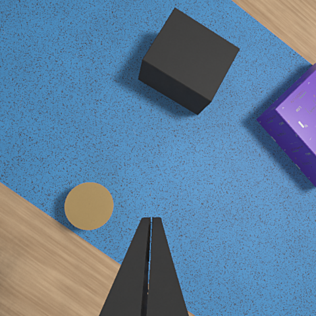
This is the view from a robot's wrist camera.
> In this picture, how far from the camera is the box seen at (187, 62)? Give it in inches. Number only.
13.3
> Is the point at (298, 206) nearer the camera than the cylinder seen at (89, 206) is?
no
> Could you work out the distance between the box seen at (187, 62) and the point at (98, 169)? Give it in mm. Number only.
164
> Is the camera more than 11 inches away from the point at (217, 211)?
yes
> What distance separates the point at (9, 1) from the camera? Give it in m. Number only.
0.376
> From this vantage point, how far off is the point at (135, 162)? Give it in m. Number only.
0.372
